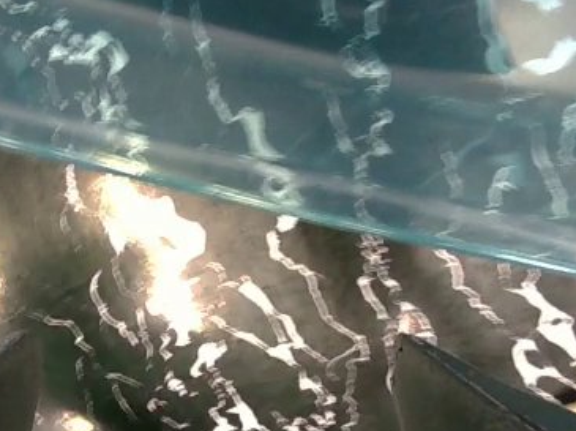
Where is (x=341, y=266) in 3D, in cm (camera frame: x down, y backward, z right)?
(2.2, -26.7, 2.2)

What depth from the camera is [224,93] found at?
9.67 inches

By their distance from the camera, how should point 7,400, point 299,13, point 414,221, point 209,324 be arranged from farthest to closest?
point 209,324
point 414,221
point 299,13
point 7,400

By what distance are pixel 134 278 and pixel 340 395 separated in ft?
0.36

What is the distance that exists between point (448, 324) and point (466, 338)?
1.0cm

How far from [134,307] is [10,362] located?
6.33 inches

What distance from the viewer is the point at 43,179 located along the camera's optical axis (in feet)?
0.86

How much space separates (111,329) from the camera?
28.7cm

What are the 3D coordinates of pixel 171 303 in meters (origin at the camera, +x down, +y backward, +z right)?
(0.041, -0.279, -0.054)

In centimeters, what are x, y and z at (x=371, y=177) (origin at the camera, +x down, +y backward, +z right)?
(-1.5, -25.3, 3.3)

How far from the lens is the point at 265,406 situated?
295 millimetres

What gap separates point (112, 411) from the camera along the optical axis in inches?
11.97

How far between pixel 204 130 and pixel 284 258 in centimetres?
6.4

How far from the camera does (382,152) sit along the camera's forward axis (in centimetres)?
24.9

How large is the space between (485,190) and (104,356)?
188 mm

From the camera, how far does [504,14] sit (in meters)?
0.23

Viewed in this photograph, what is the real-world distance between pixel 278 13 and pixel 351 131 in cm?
5.2

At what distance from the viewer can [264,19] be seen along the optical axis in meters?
0.23

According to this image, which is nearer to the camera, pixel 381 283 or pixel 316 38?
pixel 316 38

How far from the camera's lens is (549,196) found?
0.823ft

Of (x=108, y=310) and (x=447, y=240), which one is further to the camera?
(x=108, y=310)

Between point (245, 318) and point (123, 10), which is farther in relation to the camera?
point (245, 318)

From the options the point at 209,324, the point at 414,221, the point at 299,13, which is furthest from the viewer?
the point at 209,324
